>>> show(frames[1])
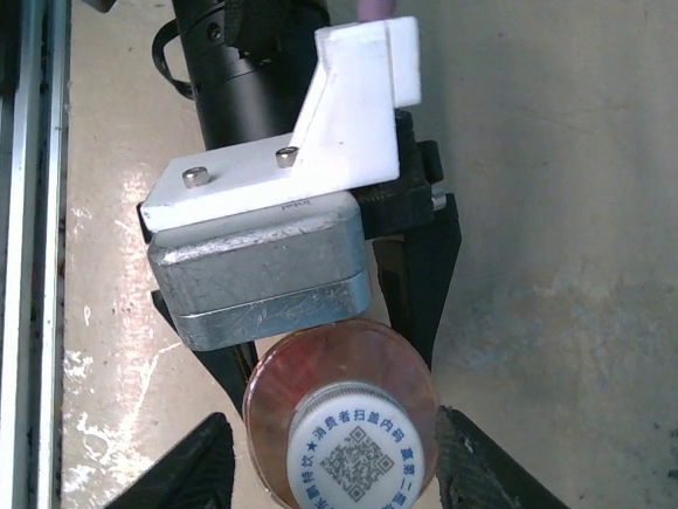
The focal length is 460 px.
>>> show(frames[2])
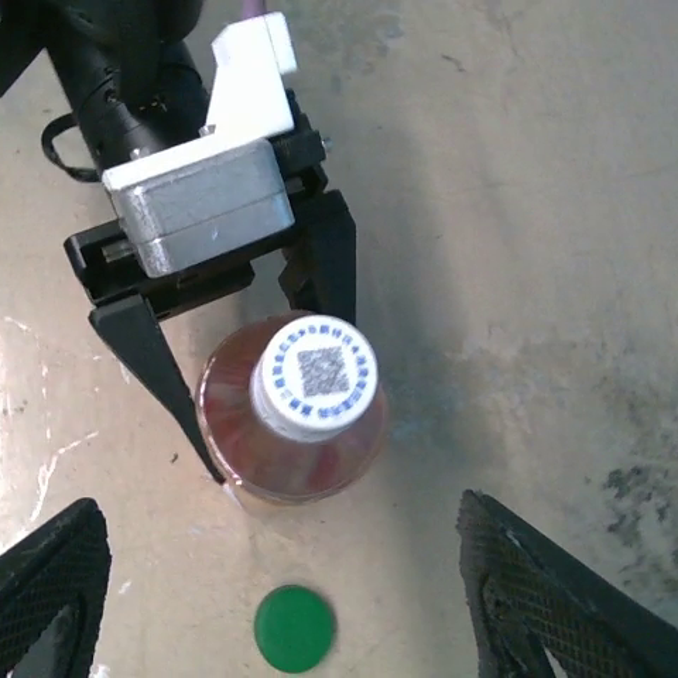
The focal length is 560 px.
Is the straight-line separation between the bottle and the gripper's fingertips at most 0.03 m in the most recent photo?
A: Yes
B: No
B
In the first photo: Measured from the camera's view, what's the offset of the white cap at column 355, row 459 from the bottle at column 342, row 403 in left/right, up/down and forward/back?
right by 0.003 m; down by 0.012 m; back by 0.001 m
